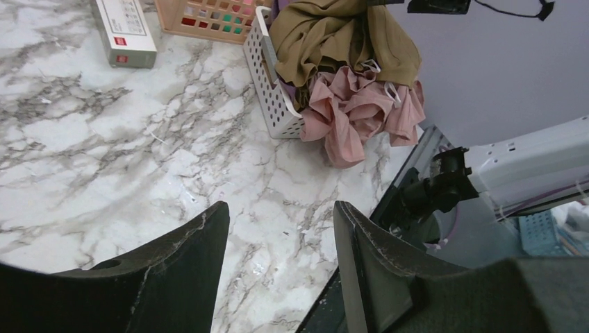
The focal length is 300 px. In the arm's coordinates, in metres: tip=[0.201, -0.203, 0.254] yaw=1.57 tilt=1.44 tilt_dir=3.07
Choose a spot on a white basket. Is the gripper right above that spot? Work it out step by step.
White basket: at (283, 118)
Where the gripper would land: (177, 288)
Offset right in the image ≈ 0.094 m
Offset up in the image ≈ 0.242 m
Image right, in the arm's axes = (cos(yaw), sin(yaw)) = (cos(1.57), sin(1.57)) = (0.001, 1.000)
Image up, in the arm's axes = (-sin(yaw), cos(yaw)) = (-1.000, 0.001)
Move = offset right · image right + offset up · image up = 0.094 · (0.001, 1.000) + 0.242 · (-1.000, 0.001) = (-0.242, 0.094) m
New position = tip + move = (0.201, -0.203) + (-0.242, 0.094) = (-0.041, -0.109) m
Distance to move = √((-0.242)² + 0.094²) = 0.260 m
Lined up (within 0.02 m)? 0.260 ≥ 0.02, so no
